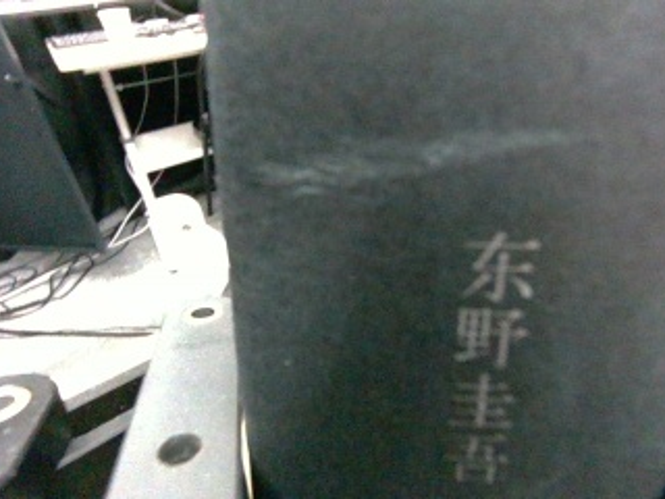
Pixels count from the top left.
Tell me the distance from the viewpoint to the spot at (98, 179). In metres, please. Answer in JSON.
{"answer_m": 1.83}
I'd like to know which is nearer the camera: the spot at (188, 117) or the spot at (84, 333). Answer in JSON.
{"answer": "spot at (84, 333)"}
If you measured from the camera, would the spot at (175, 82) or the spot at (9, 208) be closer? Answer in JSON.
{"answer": "spot at (9, 208)"}
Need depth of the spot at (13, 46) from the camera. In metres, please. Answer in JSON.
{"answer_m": 1.32}
